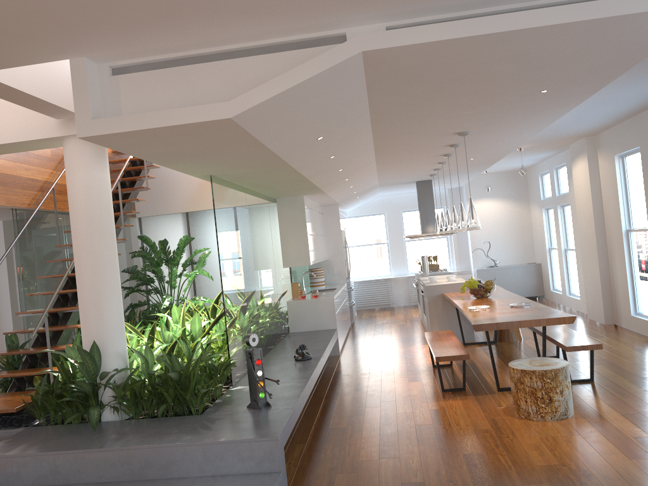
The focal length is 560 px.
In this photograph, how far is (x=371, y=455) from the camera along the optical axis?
403 cm

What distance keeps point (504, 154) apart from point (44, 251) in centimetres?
596

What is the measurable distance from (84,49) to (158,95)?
44cm

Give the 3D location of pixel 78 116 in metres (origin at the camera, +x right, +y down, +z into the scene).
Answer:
(-1.36, -0.70, 3.11)

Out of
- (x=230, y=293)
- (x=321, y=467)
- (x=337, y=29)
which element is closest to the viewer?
(x=337, y=29)

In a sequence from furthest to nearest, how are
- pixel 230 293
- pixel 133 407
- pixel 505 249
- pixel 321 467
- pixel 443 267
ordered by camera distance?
pixel 443 267 → pixel 505 249 → pixel 230 293 → pixel 133 407 → pixel 321 467

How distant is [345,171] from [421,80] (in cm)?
314

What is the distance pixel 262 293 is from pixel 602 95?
4.11m

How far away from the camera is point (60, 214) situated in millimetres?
6887

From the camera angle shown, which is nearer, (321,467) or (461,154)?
(321,467)

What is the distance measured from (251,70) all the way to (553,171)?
8.31 m

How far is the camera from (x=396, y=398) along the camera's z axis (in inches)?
213

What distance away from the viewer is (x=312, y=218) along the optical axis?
8.62 m

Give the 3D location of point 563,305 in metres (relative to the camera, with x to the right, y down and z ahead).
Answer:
(4.40, 1.14, 10.31)

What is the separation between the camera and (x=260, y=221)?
679cm

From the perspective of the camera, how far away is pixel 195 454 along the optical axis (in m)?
3.57

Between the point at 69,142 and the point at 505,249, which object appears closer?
the point at 69,142

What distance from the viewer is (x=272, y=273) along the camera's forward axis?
718 centimetres

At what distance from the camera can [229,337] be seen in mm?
5035

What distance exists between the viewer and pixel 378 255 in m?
12.9

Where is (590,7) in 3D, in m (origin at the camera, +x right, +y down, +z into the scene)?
(1.34, -1.18, 2.81)

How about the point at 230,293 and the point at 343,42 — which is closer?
the point at 343,42

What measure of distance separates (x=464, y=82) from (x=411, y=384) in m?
3.31
